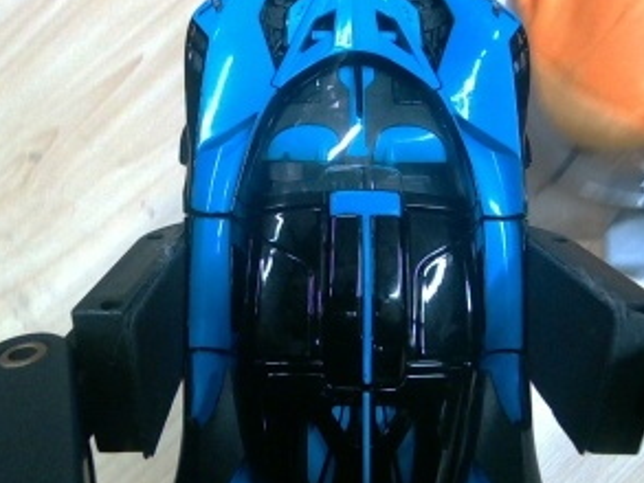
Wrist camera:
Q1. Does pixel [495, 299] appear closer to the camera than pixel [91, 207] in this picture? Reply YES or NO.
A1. YES

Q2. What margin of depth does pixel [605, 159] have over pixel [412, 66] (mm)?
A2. 185 millimetres

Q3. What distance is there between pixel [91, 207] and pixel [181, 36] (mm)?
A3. 126 millimetres

